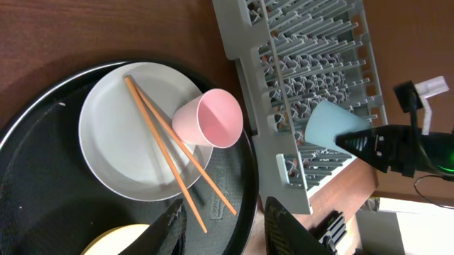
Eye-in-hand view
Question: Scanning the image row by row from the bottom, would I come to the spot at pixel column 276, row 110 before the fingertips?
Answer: no

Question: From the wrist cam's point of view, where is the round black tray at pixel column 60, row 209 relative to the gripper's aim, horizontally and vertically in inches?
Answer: left 7.3; down 4.7

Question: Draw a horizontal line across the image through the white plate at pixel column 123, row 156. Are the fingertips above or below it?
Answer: below

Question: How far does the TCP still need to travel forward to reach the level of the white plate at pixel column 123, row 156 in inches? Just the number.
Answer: 7.1

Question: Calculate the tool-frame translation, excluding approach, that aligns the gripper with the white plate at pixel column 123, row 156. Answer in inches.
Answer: left 5.3; down 3.7

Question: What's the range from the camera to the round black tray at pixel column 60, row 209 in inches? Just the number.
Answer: 9.9

